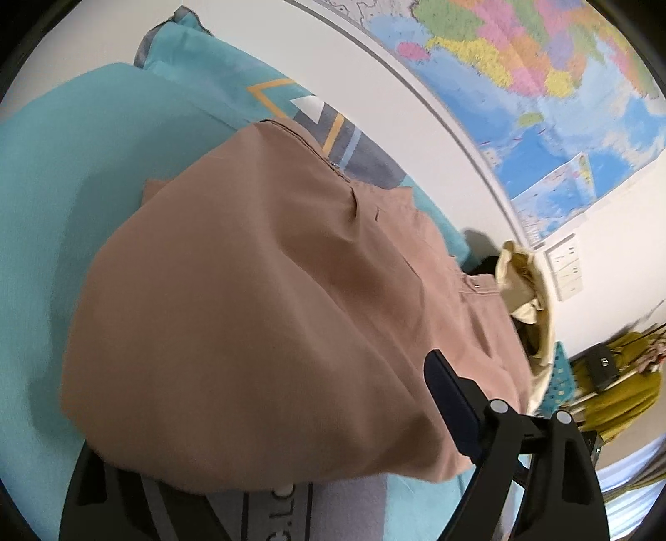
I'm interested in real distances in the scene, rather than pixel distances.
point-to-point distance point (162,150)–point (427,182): 32.8cm
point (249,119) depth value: 24.9cm
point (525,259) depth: 33.5cm
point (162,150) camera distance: 12.7cm
